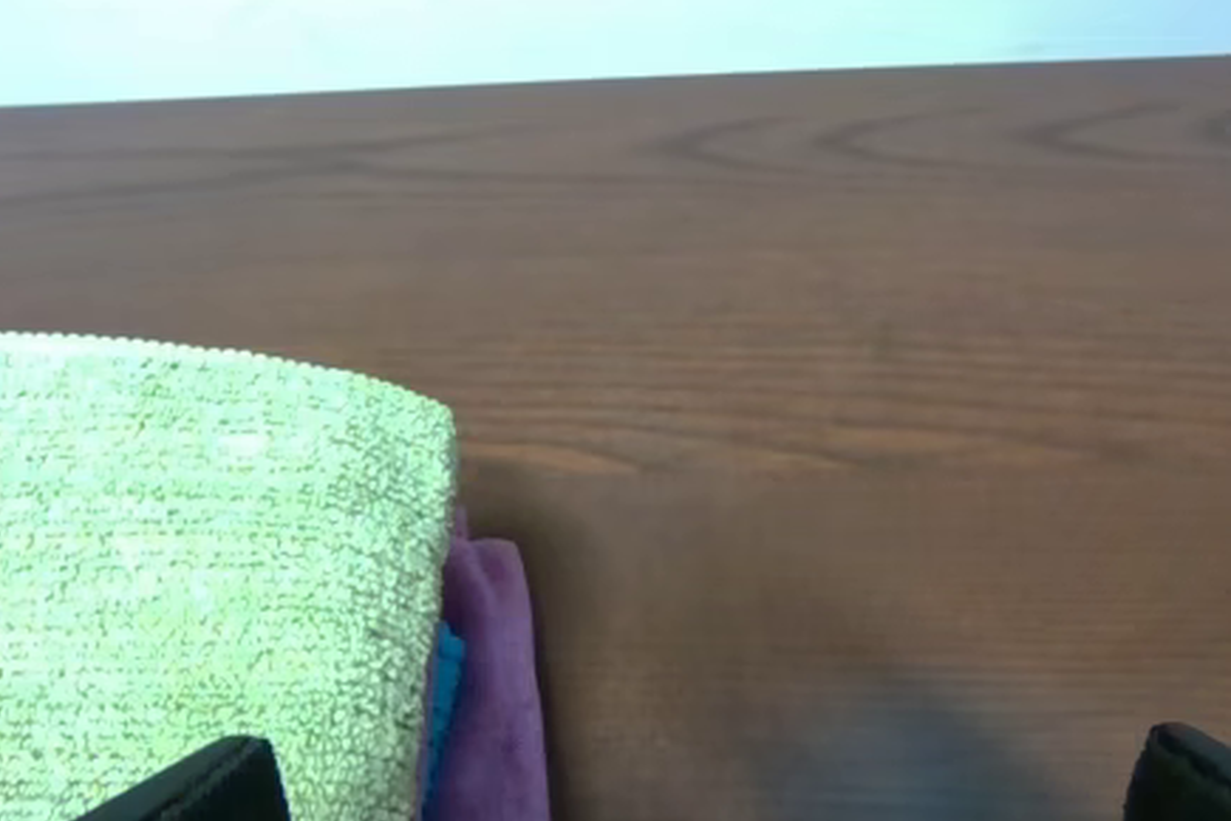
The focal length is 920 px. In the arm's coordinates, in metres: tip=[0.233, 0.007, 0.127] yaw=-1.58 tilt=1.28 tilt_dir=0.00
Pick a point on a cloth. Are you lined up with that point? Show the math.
Cloth: pixel (63, 618)
Where the gripper would land if it went straight down: below the image
Gap right in the image: about -0.107 m
Gap up in the image: about 0.047 m
Image right, in the arm's axes = (cos(yaw), sin(yaw)) = (cos(-1.58), sin(-1.58)) = (-0.009, -1.000)
Image up, in the arm's axes = (-sin(yaw), cos(yaw)) = (1.000, -0.009)
Move = gap right * image right + gap up * image up = -0.107 * (-0.009, -1.000) + 0.047 * (1.000, -0.009) = (0.048, 0.107) m
Goal = tip + move = (0.233, 0.007) + (0.048, 0.107) = (0.281, 0.114) m
Length of the move = sqrt(0.048^2 + 0.107^2) = 0.117 m
Lined up (within 0.02 m)? 0.117 >= 0.02, so no
